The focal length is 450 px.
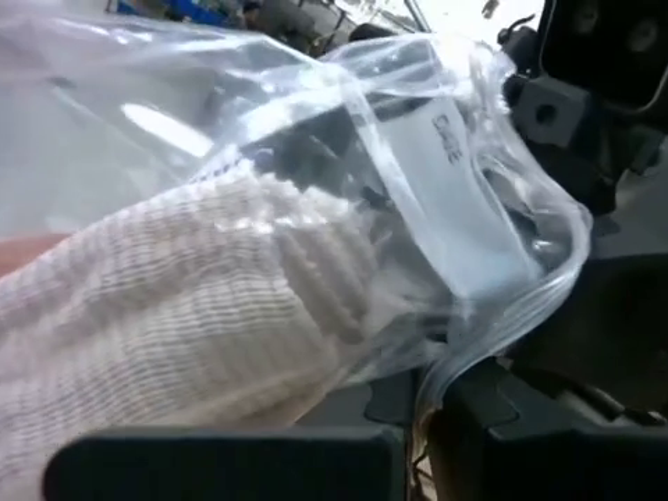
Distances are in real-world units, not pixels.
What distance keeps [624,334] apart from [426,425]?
5.7cm

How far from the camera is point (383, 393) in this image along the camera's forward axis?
0.066 m

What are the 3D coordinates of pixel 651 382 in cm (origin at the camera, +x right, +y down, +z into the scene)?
(8.0, 3.3, 10.6)

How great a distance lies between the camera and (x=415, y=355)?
0.080 m

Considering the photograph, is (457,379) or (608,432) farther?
(457,379)

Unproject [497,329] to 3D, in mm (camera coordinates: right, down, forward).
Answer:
(30, 15, 81)

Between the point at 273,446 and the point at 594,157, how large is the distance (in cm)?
14.3

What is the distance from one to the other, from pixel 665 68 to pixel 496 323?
107mm

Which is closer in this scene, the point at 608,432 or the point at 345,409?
the point at 608,432

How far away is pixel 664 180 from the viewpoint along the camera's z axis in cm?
9.9

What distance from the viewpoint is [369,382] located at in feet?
0.230

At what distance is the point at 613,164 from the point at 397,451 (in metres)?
0.140

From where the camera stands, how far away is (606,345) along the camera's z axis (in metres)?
0.103

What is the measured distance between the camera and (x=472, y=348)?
0.079 m

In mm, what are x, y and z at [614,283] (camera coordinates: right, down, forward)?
(61, 7, 93)

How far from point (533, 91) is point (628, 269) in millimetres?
82

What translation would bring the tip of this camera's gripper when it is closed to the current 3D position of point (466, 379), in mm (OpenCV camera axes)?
(1, 1, -38)

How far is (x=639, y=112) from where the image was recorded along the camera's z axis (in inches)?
5.26

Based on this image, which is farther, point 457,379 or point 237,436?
point 457,379

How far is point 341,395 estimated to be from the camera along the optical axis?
0.066m

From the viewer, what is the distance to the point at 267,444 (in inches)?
1.37

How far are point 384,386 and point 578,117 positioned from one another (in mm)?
118

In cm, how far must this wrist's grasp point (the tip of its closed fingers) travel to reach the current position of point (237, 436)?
7.8
